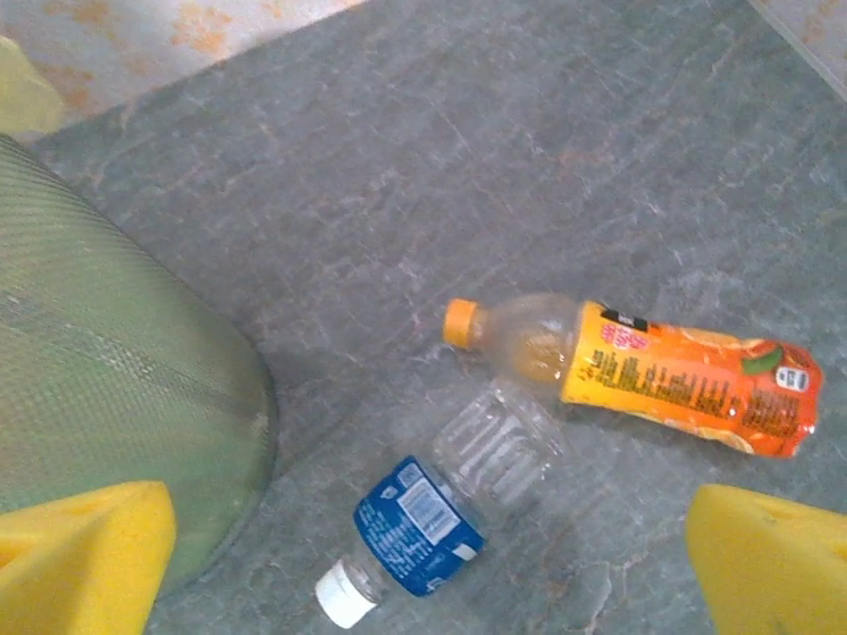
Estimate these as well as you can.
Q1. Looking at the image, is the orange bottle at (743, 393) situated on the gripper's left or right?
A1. right

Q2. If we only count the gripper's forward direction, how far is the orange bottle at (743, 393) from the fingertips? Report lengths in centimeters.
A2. 15.2 centimeters

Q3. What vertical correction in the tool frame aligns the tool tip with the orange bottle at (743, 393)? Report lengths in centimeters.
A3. down: 8.1 centimeters

